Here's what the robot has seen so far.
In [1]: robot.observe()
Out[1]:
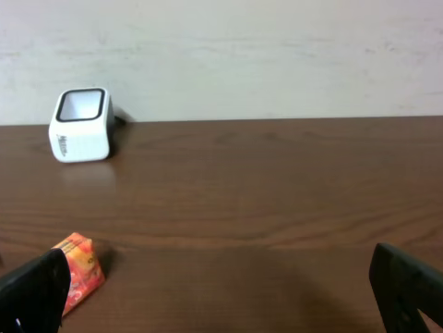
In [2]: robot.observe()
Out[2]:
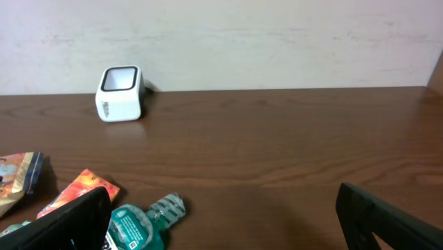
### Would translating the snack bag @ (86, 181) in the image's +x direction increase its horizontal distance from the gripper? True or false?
false

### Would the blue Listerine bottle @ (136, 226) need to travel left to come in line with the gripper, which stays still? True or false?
false

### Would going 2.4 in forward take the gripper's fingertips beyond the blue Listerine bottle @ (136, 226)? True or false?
false

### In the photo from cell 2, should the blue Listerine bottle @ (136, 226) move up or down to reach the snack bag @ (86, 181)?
up

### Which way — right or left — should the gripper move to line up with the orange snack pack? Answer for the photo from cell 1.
left

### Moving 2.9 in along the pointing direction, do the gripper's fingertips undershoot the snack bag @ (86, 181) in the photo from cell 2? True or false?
true

